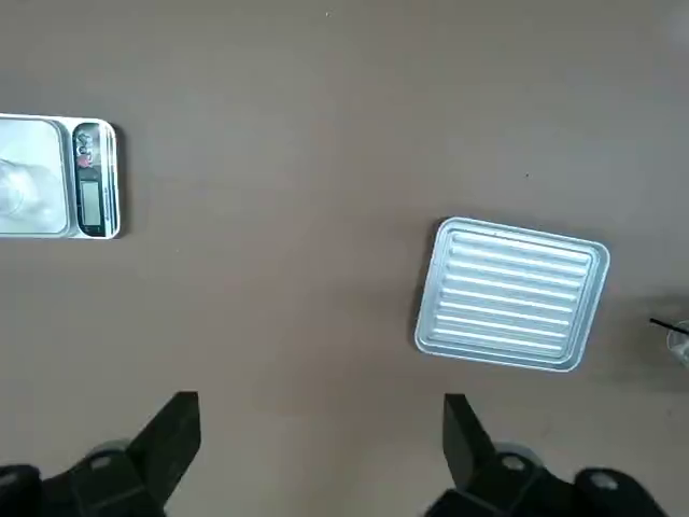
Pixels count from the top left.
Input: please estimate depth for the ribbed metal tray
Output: 60.0 centimetres.
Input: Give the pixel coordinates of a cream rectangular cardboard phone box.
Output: Not visible.
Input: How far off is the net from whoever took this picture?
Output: Not in this picture.
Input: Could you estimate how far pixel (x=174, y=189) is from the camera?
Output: 54.3 centimetres.
